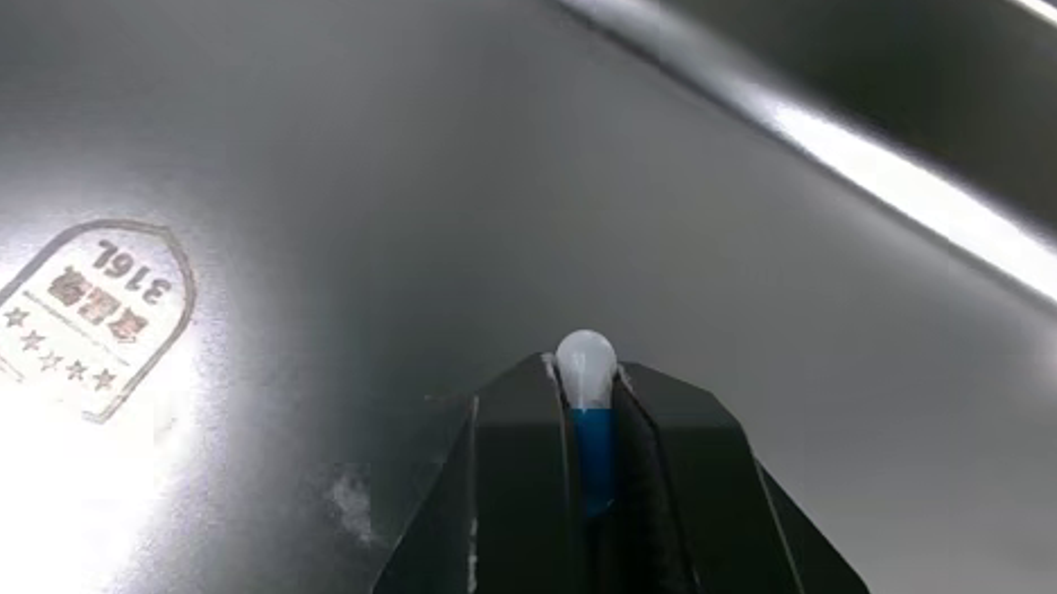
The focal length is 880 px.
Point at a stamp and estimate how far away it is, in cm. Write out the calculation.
Position in the image: (80, 328)
Opposite edges: (27, 383), (166, 231)
Size in pixels = √((166 − 27)² + (383 − 231)²) = 206 px
Physical size ≈ 2.4 cm
Depth = focal length × physical size / size in pixels = 880 × 2.4 / 206 = 10.3 cm
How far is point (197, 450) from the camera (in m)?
0.100
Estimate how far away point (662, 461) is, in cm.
7.4
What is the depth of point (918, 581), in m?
0.107
